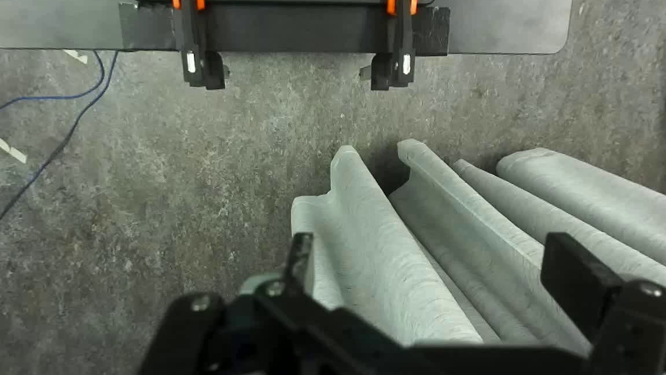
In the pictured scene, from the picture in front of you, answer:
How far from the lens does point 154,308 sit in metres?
1.51

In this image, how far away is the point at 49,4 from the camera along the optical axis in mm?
409

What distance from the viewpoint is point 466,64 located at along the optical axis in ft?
4.59

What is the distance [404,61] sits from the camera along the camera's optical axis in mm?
395

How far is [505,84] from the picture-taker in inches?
56.35

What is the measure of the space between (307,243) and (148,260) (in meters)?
1.47

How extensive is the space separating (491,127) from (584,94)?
352mm

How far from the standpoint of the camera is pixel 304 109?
4.544 feet

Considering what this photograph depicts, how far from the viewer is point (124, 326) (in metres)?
1.51

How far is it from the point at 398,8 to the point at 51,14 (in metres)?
0.33

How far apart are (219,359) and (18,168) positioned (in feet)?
5.07

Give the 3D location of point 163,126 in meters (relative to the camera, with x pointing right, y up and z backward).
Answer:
(-0.531, 0.191, -1.349)

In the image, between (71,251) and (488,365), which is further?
(71,251)

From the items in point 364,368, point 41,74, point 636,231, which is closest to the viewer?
point 364,368

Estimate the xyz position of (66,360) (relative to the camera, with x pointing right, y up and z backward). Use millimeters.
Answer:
(-945, -614, -1527)

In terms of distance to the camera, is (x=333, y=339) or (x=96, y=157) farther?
(x=96, y=157)

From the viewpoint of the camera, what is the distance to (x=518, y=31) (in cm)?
46.1
